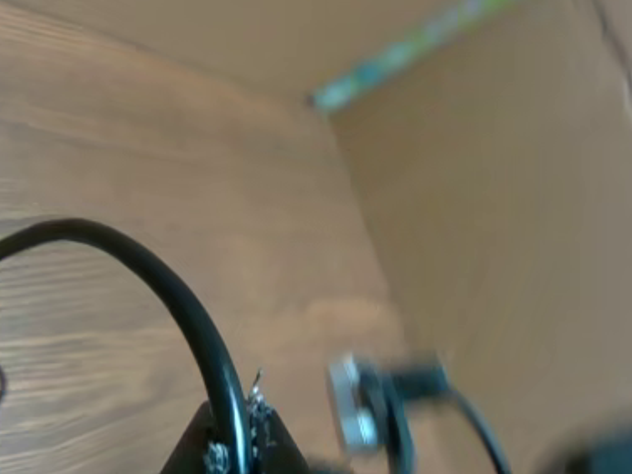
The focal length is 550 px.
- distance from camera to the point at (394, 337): 0.93 m
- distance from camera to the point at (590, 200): 0.81 m
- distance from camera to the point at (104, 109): 0.61 m
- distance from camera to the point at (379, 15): 0.83 m
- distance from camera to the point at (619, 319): 0.79 m
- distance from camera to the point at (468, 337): 0.90 m
